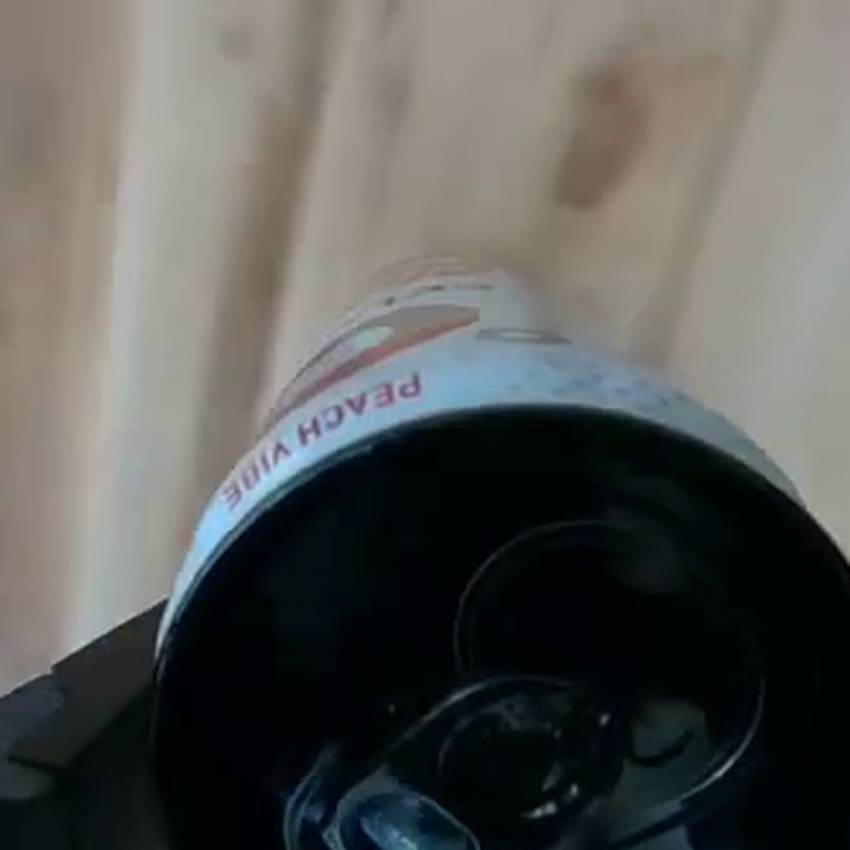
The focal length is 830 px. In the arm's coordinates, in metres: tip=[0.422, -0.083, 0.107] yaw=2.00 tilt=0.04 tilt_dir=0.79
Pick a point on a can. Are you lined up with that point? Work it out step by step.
Can: pixel (486, 493)
Going straight down, the gripper lands at: (480, 610)
Gap right in the picture ≈ -0.003 m
Gap up in the picture ≈ 0.031 m
Picture right, in the arm's axes = (cos(yaw), sin(yaw)) = (cos(2.00), sin(2.00)) = (-0.416, 0.909)
Picture up, in the arm's axes = (-sin(yaw), cos(yaw)) = (-0.909, -0.416)
Move = gap right × picture right + gap up × picture up = -0.003 × (-0.416, 0.909) + 0.031 × (-0.909, -0.416) = (-0.027, -0.016) m
New position = tip + move = (0.422, -0.083) + (-0.027, -0.016) = (0.395, -0.099) m
Length of the move = √((-0.027)² + (-0.016)²) = 0.031 m
Lined up (within 0.02 m)? 0.031 ≥ 0.02, so no
